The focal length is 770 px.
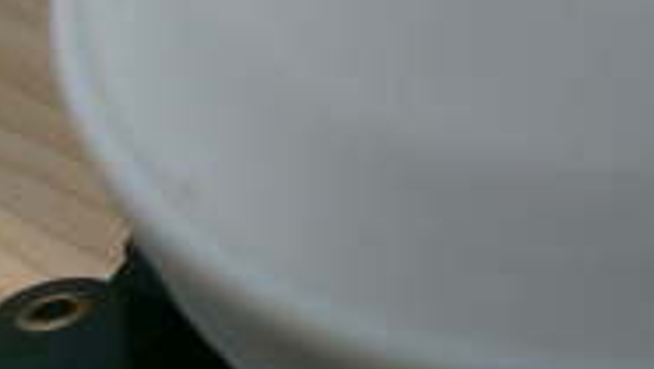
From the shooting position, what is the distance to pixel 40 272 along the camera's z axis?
226mm

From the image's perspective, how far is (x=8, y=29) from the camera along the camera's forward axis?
0.927 feet

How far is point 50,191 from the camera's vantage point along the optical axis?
24.1 centimetres

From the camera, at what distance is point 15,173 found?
0.809ft
